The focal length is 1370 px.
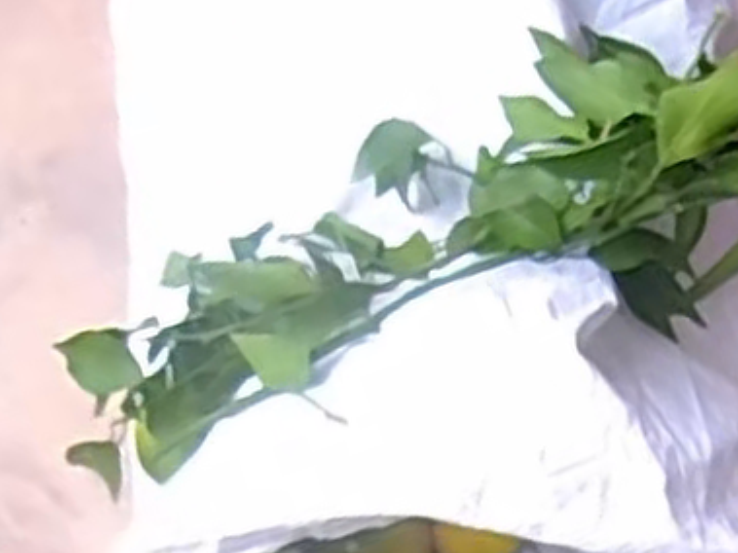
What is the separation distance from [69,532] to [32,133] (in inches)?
13.43

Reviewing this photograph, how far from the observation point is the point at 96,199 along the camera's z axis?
1.013 meters

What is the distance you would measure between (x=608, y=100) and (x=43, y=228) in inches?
21.18

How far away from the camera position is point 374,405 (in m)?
0.547

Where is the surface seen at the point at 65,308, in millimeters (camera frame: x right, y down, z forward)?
(-208, 22, 965)

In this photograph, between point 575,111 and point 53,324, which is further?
point 53,324

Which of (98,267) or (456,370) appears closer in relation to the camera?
(456,370)

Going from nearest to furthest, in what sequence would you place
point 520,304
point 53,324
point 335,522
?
point 335,522 → point 520,304 → point 53,324

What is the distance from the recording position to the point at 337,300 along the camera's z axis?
0.630m

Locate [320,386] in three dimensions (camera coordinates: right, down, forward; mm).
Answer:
(-20, 45, 564)

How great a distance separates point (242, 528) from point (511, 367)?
0.121m

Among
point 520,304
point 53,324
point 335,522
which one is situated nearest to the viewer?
point 335,522

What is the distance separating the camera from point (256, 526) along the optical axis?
20.49 inches

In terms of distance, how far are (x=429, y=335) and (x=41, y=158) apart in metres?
0.559

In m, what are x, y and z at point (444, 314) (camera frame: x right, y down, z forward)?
(0.032, 0.016, 0.582)

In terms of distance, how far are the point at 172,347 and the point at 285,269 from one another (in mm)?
81

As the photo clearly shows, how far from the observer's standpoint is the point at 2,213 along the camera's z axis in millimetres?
1030

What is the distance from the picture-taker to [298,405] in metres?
0.555

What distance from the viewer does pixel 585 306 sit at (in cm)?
57.0

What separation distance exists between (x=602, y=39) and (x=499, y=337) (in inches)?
7.88

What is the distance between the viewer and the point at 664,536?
51.8 centimetres

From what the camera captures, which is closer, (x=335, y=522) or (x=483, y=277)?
(x=335, y=522)

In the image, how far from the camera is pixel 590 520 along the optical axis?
0.518m
